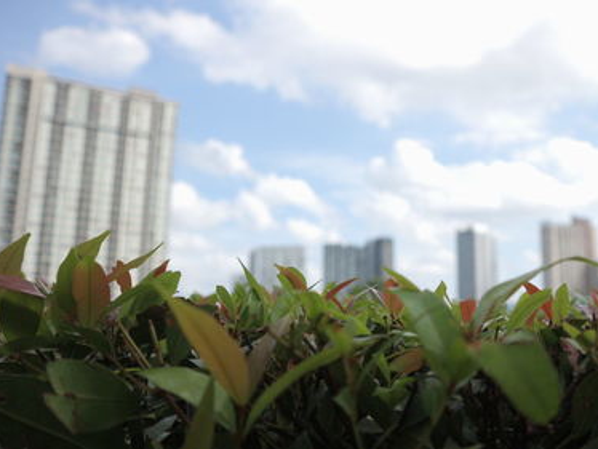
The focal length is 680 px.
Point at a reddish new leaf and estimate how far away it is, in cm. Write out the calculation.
Location: (90, 291)
Opposite edges: (88, 259), (91, 325)
Size in pixels = sqrt((91 - 88)**2 + (325 - 259)**2) = 66 px
Real size ~ 3.4 cm
Depth = focal length * real size / size in pixels = 680 * 3.4 / 66 = 35.0 cm
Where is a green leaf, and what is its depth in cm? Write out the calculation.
Location: (512, 288)
Opposite edges: (475, 310), (586, 258)
Size in pixels = sqrt((586 - 475)**2 + (310 - 258)**2) = 123 px
Real size ~ 6.4 cm
Depth = focal length * real size / size in pixels = 680 * 6.4 / 123 = 35.4 cm
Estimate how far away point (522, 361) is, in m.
0.352
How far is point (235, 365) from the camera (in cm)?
35.3
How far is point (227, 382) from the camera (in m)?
0.353
